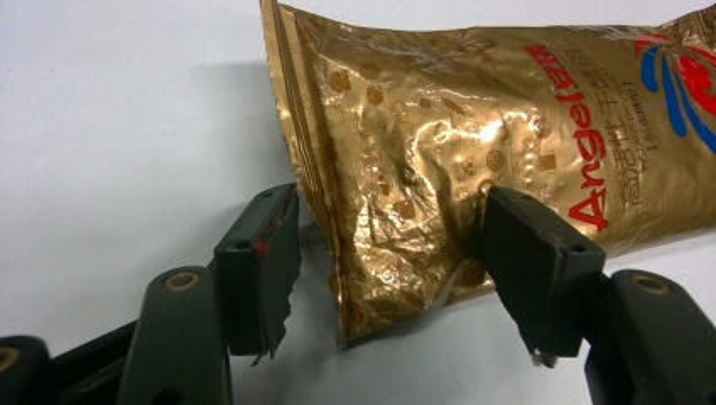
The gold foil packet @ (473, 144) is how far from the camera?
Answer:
9.9 centimeters
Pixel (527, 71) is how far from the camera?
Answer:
11.1 centimeters
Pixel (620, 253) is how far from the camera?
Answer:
10.6 centimeters
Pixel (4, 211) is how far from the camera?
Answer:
9.6 centimeters
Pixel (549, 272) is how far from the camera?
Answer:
6.7 centimeters
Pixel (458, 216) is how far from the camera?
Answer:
8.7 centimeters
